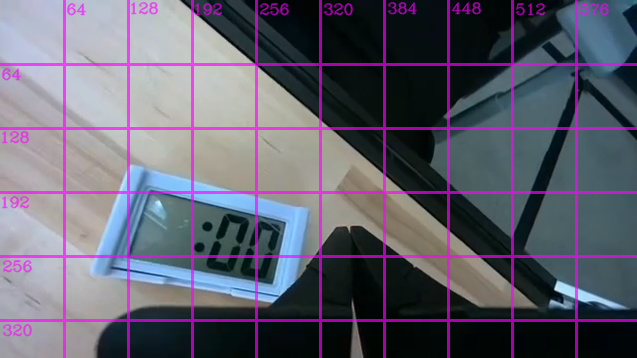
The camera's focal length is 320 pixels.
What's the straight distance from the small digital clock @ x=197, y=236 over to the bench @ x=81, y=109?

~6.3 centimetres

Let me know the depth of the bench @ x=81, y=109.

~11.3 centimetres

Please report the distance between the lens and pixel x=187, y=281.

~9.9 centimetres

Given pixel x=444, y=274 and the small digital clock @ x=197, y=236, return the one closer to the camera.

the small digital clock @ x=197, y=236

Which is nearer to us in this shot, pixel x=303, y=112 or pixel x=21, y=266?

pixel x=21, y=266

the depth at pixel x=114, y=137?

~11.4 centimetres

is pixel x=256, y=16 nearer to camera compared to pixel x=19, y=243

no

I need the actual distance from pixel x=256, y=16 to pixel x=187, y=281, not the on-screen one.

~11.2 centimetres

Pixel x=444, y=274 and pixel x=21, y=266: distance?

~15.7 centimetres

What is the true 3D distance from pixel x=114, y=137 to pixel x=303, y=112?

~7.2 centimetres

